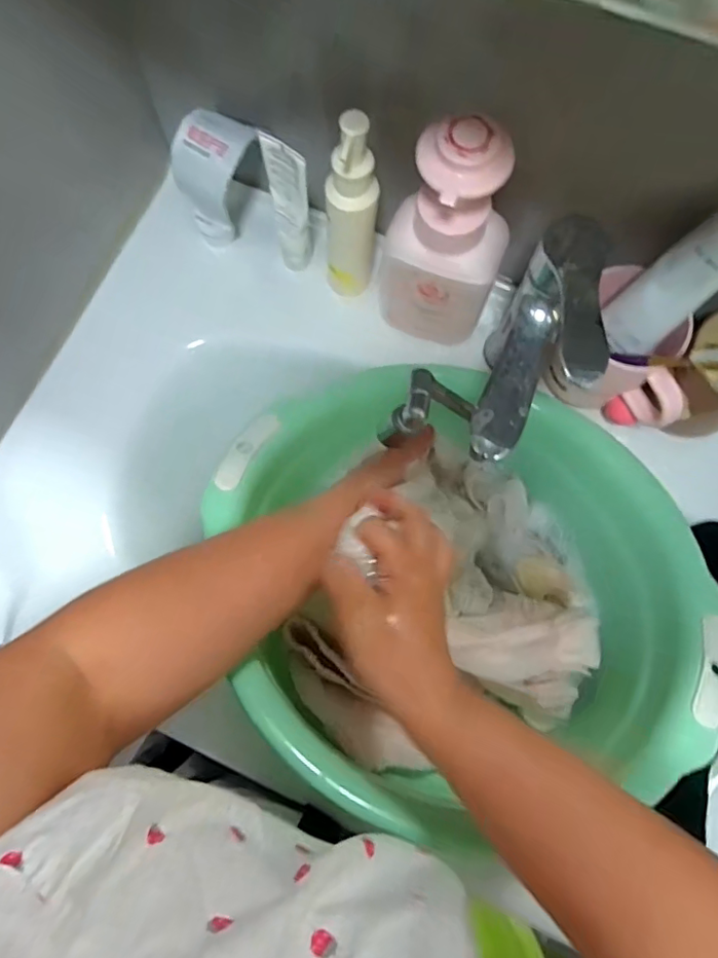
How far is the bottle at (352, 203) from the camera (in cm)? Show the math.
Edge pixels: (352, 109), (352, 296)
Real size ≈ 15.0 cm
Size in pixels = 296 - 109 = 187 px
Focal length ≈ 570 px
Depth = focal length · real size / size in pixels = 570 · 15.0 / 187 = 45.7 cm
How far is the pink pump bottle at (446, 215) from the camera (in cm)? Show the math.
Edge pixels: (489, 118), (413, 335)
Real size ≈ 17.6 cm
Size in pixels = √((489 - 413)² + (335 - 118)²) = 230 px
Depth = focal length · real size / size in pixels = 570 · 17.6 / 230 = 43.6 cm
